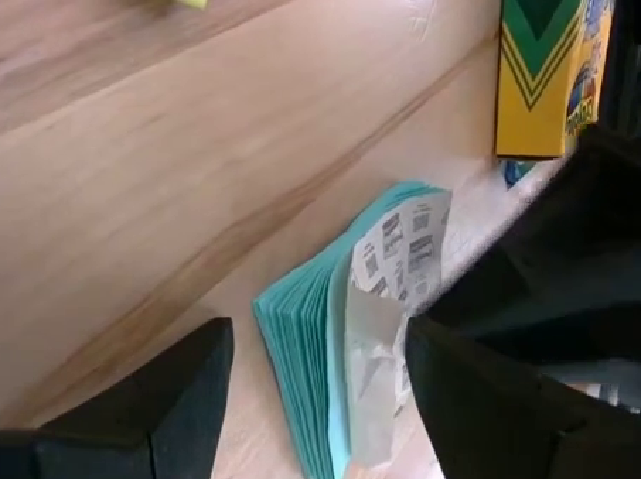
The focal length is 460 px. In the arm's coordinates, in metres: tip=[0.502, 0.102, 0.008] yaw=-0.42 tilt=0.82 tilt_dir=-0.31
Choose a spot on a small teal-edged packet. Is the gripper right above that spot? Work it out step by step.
Small teal-edged packet: pixel (334, 375)
Going straight down, the gripper lands at: (298, 327)
Gap right in the picture ≈ 0.011 m
Gap up in the picture ≈ -0.016 m
Picture right, in the arm's axes = (cos(yaw), sin(yaw)) = (cos(-0.42), sin(-0.42)) = (0.913, -0.408)
Picture up, in the arm's axes = (-sin(yaw), cos(yaw)) = (0.408, 0.913)
Move = gap right × picture right + gap up × picture up = 0.011 × (0.913, -0.408) + (-0.016) × (0.408, 0.913) = (0.004, -0.019) m
Target = tip + move = (0.502, 0.102) + (0.004, -0.019) = (0.506, 0.083) m
Distance to move = √(0.004² + (-0.019)²) = 0.019 m
Lined up (within 0.02 m)? 0.019 < 0.02, so yes
